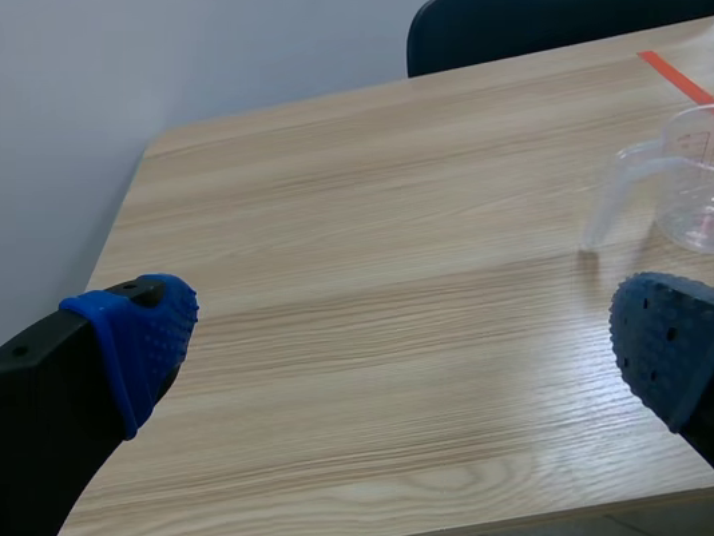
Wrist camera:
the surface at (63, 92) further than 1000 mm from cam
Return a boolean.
False
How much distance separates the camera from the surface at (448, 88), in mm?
Estimated at 678 mm.
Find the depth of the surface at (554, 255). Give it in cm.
Roughly 42.9 cm from the viewpoint.
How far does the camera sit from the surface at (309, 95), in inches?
Estimated at 38.3 in.
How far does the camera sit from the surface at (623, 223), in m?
0.443 m, roughly.
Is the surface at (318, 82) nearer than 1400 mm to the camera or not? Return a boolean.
True
